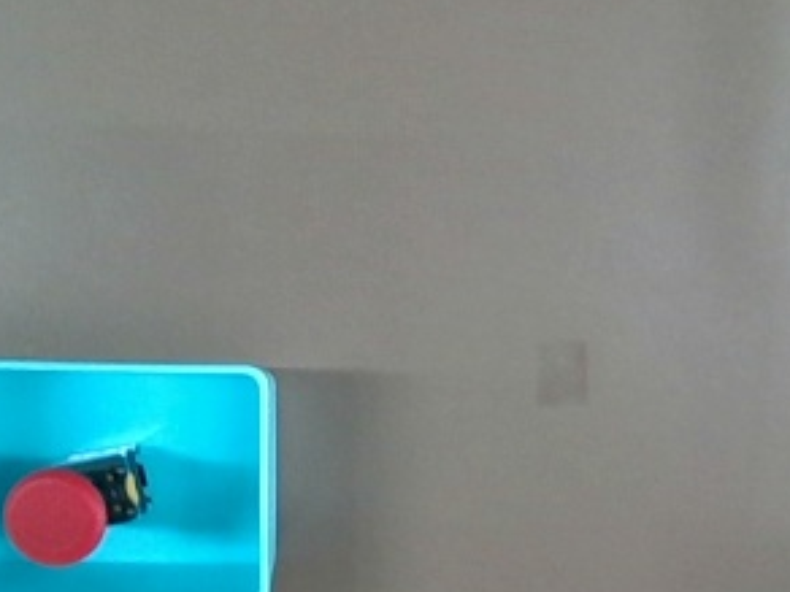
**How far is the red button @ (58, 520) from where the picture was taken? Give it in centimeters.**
41.0 centimeters.

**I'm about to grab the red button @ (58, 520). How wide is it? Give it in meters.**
I'd estimate 0.038 meters.

